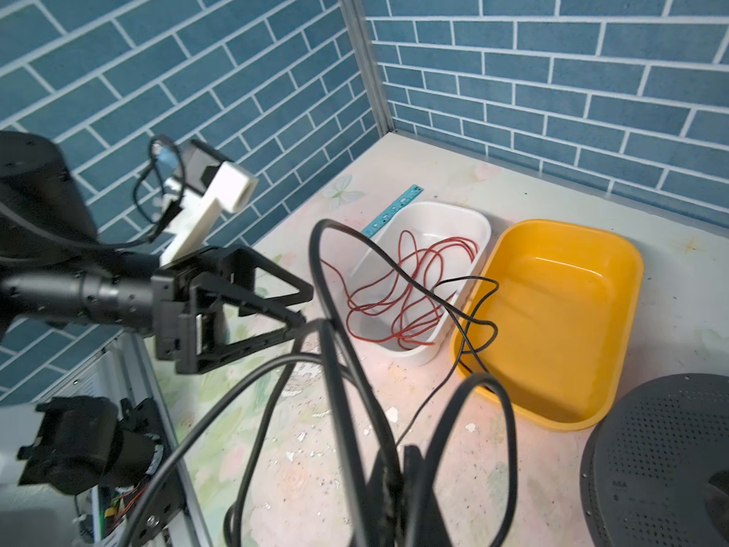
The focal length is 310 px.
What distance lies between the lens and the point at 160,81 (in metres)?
0.56

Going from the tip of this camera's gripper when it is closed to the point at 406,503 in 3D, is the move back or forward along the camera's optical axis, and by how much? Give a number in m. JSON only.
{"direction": "back", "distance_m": 0.022}

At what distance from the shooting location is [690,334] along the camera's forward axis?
1.041 feet

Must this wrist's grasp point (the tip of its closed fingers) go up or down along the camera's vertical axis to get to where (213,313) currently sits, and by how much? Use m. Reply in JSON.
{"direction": "up", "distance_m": 0.027}

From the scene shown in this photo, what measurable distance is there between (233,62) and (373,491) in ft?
2.35

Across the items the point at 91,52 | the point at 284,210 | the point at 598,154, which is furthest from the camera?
the point at 284,210

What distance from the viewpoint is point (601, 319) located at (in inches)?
14.13

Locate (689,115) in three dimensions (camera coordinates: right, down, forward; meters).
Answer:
(0.406, -0.186, 0.352)

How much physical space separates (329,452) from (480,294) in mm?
271

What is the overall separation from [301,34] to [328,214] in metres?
0.34

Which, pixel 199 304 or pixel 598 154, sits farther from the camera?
pixel 598 154

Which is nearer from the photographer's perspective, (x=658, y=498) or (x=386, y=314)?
(x=658, y=498)

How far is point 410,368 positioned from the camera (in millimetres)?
417

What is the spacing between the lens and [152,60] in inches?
21.42

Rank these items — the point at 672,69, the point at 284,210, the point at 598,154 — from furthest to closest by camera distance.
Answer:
1. the point at 284,210
2. the point at 598,154
3. the point at 672,69

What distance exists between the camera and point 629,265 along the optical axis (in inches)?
13.37

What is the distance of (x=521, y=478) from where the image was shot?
0.995 feet

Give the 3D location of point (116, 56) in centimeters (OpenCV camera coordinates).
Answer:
(-36.9, -30.5, 51.9)

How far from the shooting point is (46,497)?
509 millimetres

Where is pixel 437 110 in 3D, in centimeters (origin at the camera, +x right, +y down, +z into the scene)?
(16.8, -34.0, 69.1)

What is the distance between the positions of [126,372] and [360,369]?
2.258ft

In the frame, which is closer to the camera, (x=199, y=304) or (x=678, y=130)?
(x=199, y=304)

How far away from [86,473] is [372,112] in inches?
32.86

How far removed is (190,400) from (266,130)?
51.2 cm

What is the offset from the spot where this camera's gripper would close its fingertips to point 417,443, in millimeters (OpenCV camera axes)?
(56, 138, 268)

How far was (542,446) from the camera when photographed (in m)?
0.31

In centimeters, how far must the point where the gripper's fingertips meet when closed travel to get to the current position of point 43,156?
25.8
